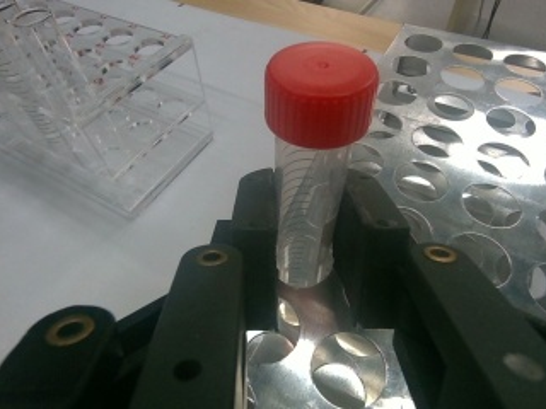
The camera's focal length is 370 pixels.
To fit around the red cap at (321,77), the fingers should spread 1.8 centimeters.
